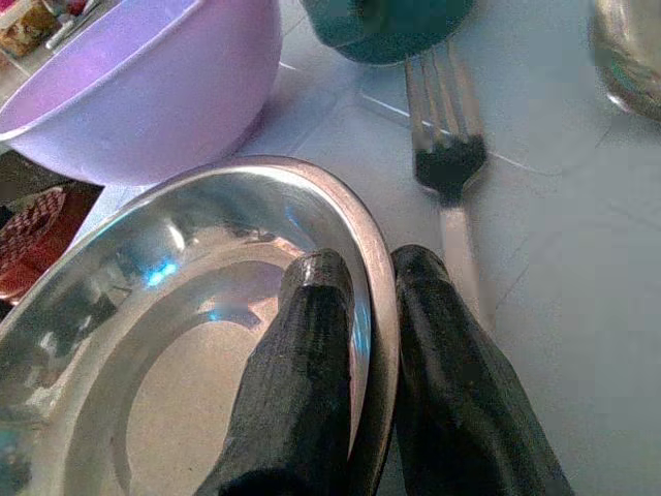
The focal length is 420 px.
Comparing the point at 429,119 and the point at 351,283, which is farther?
the point at 429,119

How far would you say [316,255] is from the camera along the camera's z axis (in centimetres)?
9.6

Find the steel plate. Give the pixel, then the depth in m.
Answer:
(187, 342), 0.151 m

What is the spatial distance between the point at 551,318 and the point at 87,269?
16.2 cm

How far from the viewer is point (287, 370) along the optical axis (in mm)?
61

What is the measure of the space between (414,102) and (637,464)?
0.400 feet

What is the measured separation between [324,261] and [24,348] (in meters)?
0.132

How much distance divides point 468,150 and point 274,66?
0.312 feet

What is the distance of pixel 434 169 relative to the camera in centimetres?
12.8

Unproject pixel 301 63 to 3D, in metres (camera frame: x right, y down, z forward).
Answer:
(-0.015, -0.092, 0.217)

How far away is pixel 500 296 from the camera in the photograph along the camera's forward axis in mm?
99

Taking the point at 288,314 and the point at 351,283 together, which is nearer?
the point at 288,314

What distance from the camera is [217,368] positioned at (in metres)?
0.139

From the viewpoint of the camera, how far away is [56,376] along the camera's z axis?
0.506 feet

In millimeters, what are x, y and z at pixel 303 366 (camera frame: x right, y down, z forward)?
(-4, 18, 61)

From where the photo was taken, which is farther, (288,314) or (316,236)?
(316,236)

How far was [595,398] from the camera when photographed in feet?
0.262

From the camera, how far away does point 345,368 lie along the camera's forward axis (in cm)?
6.3
